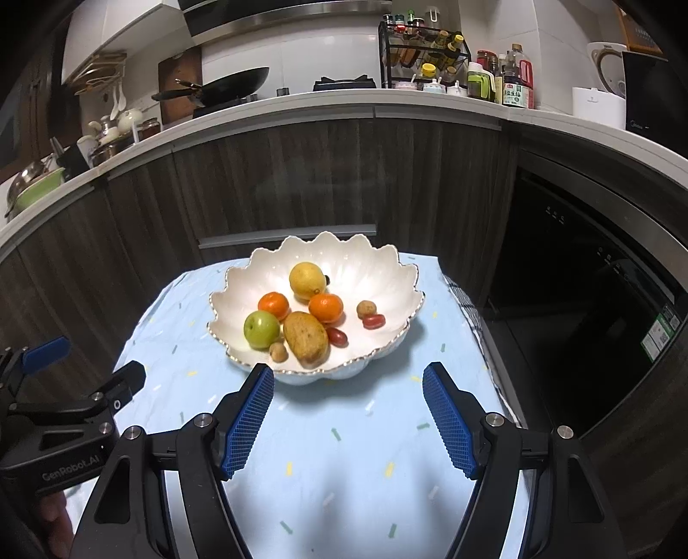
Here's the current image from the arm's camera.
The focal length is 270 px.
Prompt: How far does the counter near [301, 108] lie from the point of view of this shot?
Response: Roughly 52.4 cm

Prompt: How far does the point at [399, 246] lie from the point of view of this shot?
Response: Roughly 78.8 cm

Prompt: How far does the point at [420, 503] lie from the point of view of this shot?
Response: Roughly 17.9 cm

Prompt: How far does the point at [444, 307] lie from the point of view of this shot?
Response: Roughly 37.3 cm

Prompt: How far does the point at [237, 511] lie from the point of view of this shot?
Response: Roughly 17.4 cm

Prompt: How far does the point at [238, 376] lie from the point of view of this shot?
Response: Roughly 30.8 cm

